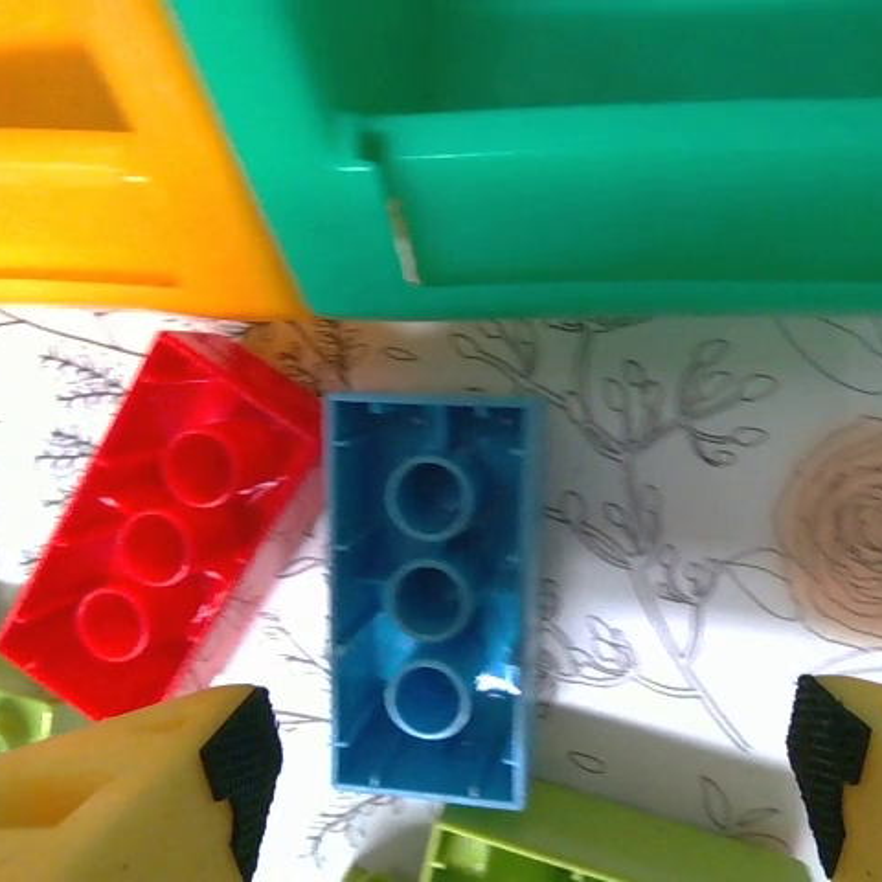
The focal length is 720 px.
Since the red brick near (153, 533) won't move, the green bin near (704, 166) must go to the left in the image to meet it.
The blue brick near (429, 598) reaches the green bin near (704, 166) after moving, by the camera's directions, 36 mm right, 56 mm up and 36 mm back.
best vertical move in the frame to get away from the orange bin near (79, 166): down
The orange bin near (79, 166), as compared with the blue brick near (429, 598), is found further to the left in the image.
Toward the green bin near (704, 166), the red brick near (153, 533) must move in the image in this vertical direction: up.
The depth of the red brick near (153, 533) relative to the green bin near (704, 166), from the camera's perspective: farther.
